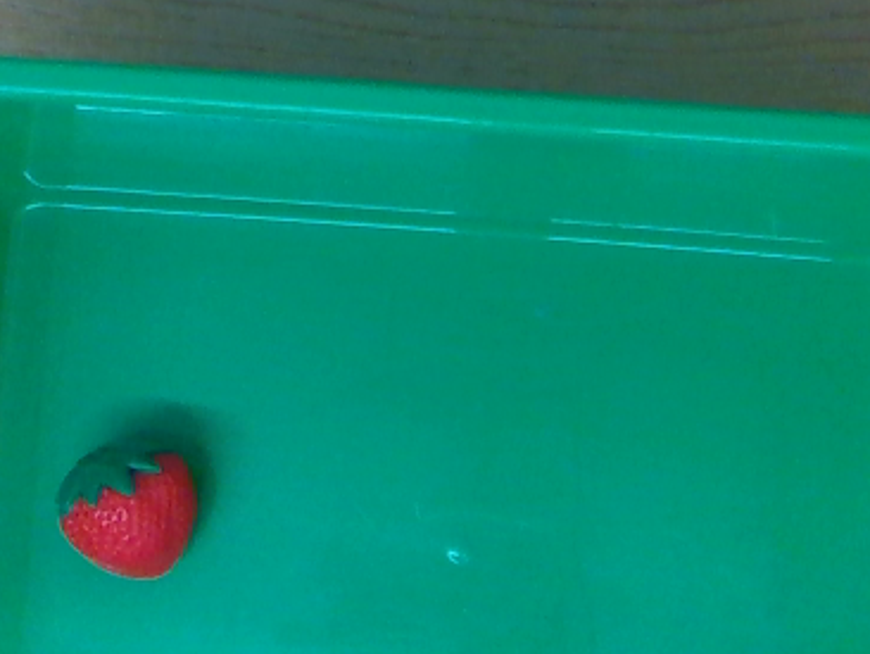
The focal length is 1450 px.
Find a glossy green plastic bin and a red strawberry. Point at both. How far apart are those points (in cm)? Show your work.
Glossy green plastic bin: pixel (640, 448), depth ~ 52.0 cm
Red strawberry: pixel (129, 498), depth ~ 48.5 cm
Gap across the image ~ 17.6 cm
Depth gap = 52.0 - 48.5 = 3.5 cm
Straight-line distance = sqrt(gap across the image**2 + depth gap**2) = sqrt(17.6**2 + 3.5**2) = 17.9 cm
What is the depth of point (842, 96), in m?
0.527
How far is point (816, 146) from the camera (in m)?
0.391
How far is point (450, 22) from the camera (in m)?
0.533
